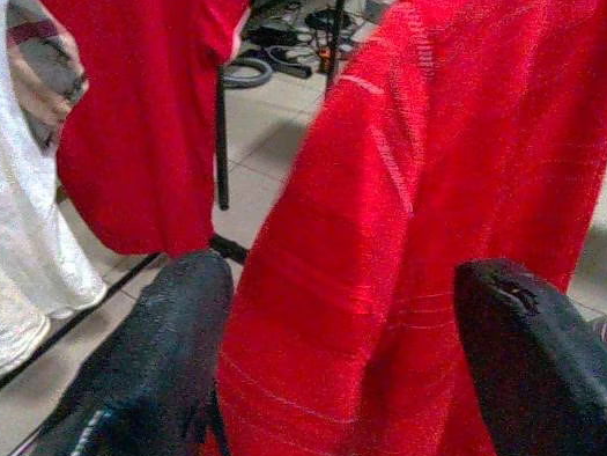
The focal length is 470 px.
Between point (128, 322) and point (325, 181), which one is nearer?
point (128, 322)

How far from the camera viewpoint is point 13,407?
34.55 inches

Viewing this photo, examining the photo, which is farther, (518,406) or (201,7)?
(201,7)

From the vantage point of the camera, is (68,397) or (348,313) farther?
(348,313)

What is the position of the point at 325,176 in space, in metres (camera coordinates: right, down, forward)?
(0.005, -0.011, 0.102)

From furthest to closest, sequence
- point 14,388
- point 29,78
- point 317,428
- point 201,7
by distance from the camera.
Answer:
point 14,388 > point 201,7 > point 29,78 > point 317,428

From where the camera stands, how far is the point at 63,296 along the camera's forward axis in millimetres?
742

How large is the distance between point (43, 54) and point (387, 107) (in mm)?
528

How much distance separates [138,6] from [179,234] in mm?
418

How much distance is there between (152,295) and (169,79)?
28.65 inches

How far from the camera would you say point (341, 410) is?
124 mm

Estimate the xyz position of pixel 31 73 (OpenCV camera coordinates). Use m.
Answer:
(-0.296, -0.168, 0.513)

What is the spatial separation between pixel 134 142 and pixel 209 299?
775 millimetres

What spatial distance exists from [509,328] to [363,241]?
3.7cm

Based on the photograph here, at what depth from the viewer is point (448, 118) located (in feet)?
0.386

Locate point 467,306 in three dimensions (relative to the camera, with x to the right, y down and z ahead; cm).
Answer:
(3.2, 1.5, 9.2)

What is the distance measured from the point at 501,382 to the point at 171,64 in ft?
2.449

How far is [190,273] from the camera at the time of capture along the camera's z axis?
0.087m

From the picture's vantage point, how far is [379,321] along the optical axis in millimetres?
117

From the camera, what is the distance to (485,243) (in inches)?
5.55

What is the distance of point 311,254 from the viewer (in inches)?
4.28

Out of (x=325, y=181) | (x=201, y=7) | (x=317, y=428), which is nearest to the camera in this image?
(x=325, y=181)

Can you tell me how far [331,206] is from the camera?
103mm
